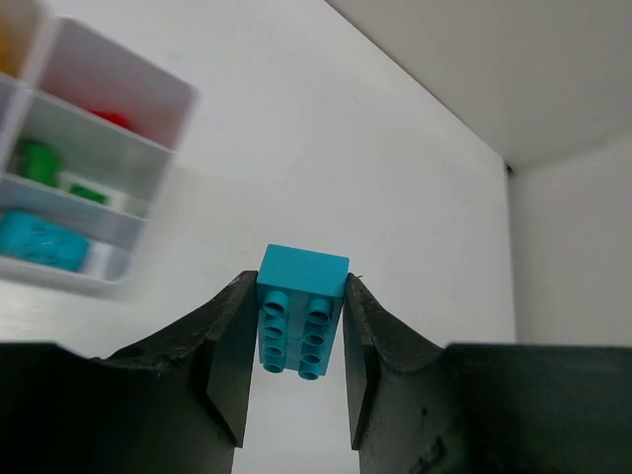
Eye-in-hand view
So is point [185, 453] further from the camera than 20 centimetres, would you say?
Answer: no
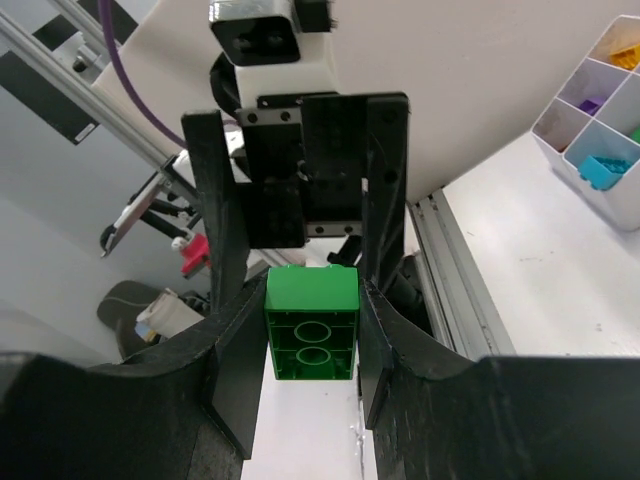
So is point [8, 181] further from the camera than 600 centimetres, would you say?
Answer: no
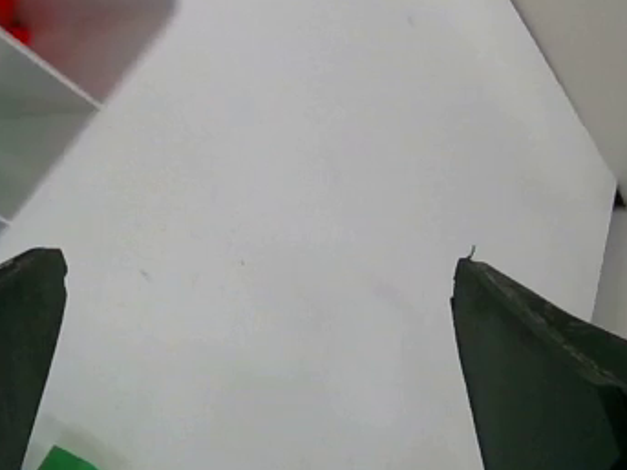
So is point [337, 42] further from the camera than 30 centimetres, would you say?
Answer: yes
